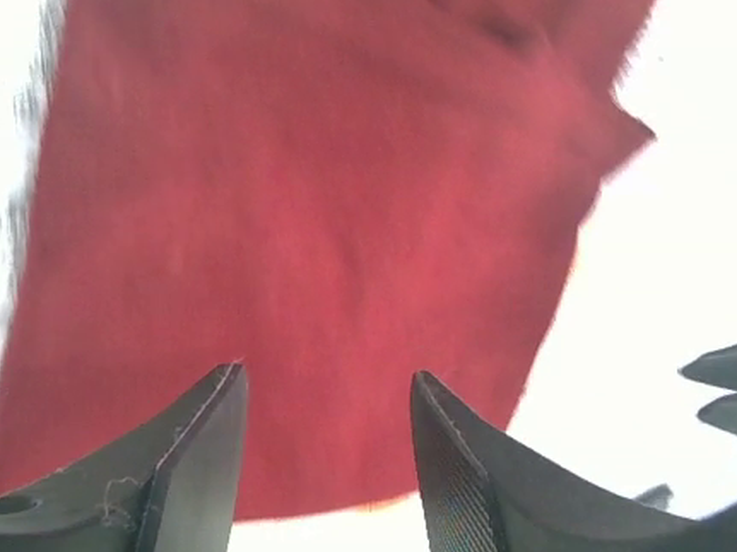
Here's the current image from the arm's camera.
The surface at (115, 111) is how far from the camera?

17.2 cm

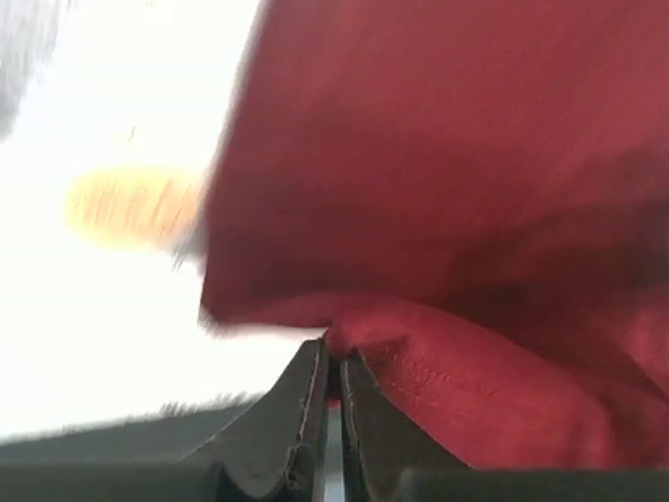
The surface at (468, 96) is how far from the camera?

19.0 cm

